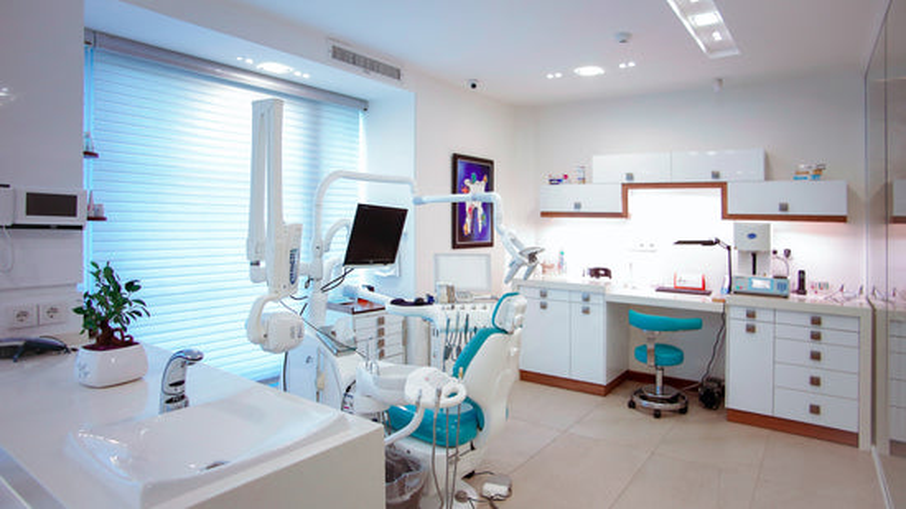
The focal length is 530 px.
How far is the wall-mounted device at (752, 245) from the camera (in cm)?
403.5
